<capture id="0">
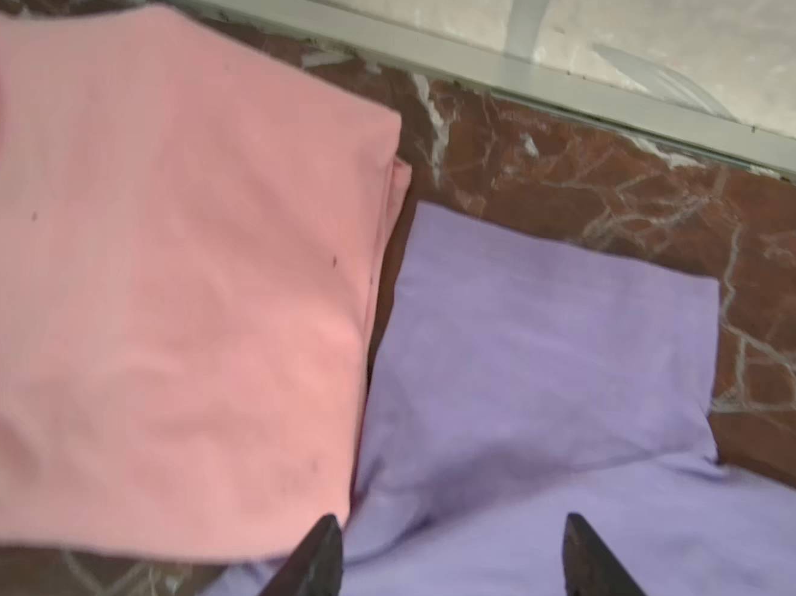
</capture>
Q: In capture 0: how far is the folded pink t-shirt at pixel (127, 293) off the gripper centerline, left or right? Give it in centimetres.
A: left 12.3
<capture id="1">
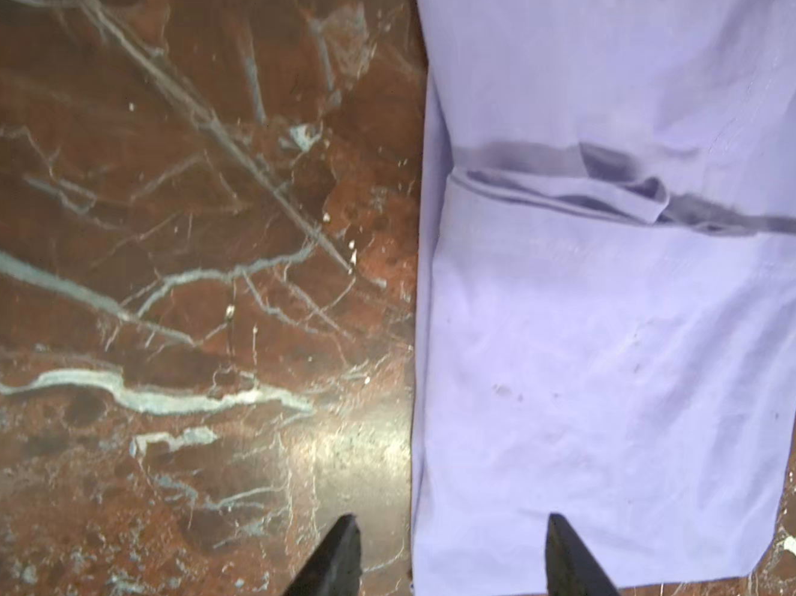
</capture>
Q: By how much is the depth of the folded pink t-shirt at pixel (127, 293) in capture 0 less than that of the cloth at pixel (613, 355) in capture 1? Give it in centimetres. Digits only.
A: 4.8
